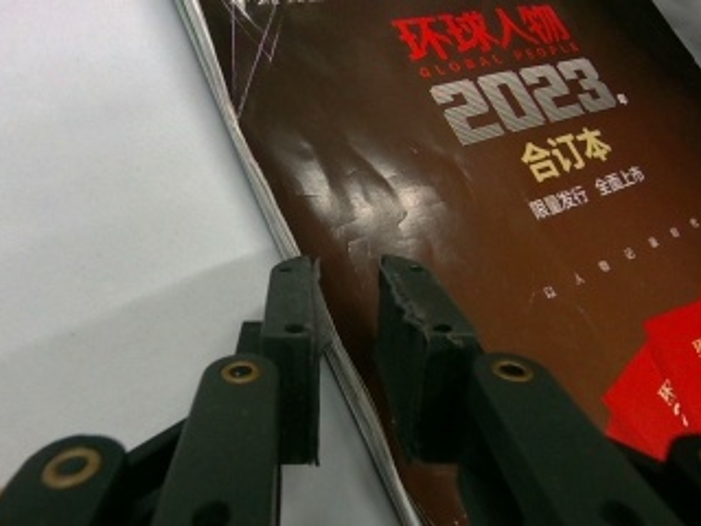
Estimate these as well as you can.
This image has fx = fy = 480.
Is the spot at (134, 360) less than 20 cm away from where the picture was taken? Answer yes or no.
Yes
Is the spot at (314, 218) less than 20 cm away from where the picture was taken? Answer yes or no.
Yes
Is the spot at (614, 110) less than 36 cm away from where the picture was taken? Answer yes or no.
Yes
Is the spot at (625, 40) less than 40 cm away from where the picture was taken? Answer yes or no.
Yes
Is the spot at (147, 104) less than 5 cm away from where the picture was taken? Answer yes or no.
No
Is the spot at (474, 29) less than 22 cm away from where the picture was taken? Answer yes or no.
Yes
